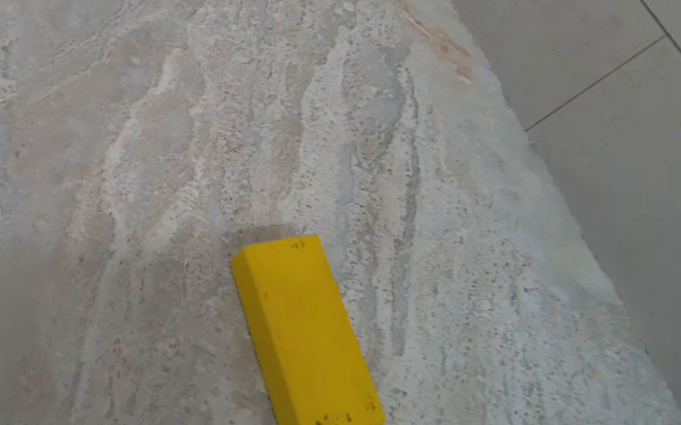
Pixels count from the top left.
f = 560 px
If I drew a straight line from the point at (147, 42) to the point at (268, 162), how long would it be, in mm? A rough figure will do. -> 71mm
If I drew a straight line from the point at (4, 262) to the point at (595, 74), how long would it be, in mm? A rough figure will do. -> 300mm
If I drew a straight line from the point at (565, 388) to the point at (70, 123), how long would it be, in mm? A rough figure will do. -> 208mm
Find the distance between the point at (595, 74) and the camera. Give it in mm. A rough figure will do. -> 339mm
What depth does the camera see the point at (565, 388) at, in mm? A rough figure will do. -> 260mm
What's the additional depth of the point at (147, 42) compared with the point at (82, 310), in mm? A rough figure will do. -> 54mm
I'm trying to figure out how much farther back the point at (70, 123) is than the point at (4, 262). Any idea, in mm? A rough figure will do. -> 30mm
